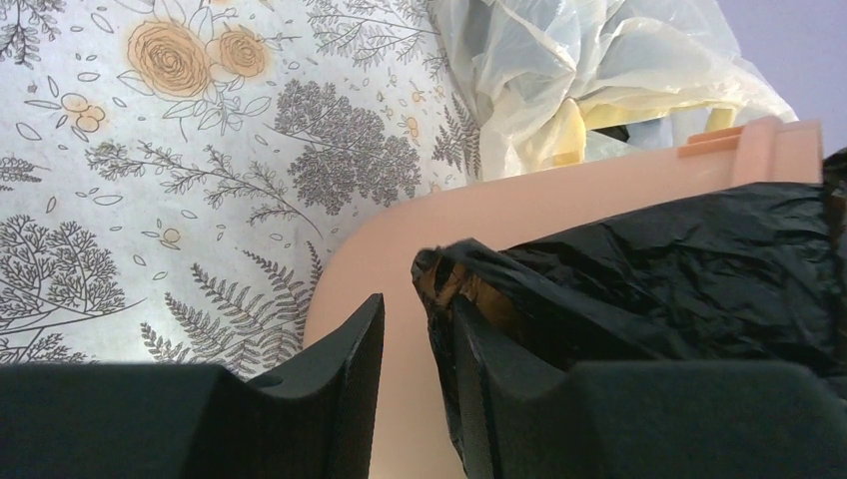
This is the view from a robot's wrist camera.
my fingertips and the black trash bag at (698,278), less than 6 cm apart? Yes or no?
no

